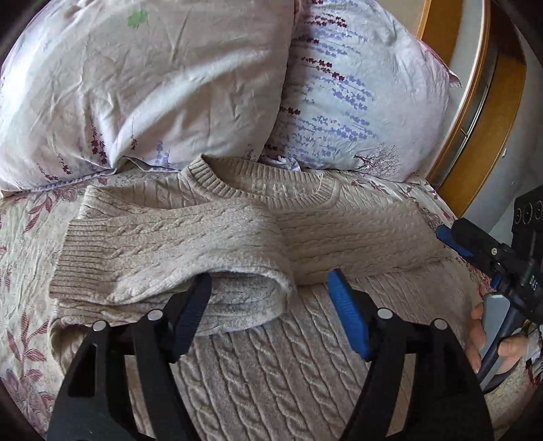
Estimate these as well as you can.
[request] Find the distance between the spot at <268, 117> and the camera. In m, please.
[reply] 0.248 m
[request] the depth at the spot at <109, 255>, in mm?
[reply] 135 mm
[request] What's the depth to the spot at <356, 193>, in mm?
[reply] 320 mm
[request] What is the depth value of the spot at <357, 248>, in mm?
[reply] 227 mm
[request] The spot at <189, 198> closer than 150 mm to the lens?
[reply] No
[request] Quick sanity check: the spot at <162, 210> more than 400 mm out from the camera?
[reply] No
